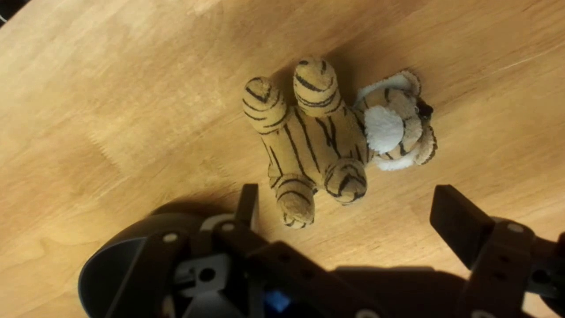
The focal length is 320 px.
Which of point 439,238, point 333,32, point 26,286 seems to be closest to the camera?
point 333,32

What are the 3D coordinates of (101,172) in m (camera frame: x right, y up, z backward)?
(-0.175, -0.012, -0.313)

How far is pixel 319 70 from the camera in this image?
210 millimetres

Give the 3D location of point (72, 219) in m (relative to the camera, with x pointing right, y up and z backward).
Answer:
(-0.223, -0.062, -0.342)

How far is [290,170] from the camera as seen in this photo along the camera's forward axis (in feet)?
0.777

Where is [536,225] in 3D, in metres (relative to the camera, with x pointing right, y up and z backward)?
(0.247, -0.063, -0.315)

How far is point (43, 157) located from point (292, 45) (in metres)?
0.256

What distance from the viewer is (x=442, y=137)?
279 millimetres

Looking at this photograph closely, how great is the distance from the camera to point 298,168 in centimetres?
23.5

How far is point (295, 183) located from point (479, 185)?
18.5cm

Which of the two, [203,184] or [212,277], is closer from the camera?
[212,277]

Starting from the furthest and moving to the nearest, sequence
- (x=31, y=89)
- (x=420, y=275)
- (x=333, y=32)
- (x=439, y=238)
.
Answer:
(x=439, y=238)
(x=31, y=89)
(x=333, y=32)
(x=420, y=275)

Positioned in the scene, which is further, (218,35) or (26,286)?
(26,286)

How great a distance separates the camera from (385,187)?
0.306m

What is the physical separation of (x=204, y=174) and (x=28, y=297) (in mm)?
309

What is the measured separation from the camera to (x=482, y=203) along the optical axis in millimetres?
308

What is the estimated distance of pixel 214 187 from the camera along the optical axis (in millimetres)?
316

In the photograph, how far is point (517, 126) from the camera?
10.68 inches

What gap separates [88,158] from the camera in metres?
0.306

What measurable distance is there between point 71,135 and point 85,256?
15.6 cm

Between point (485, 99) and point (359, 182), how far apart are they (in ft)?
0.458

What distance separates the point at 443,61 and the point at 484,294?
0.219 metres

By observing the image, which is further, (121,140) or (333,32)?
(121,140)
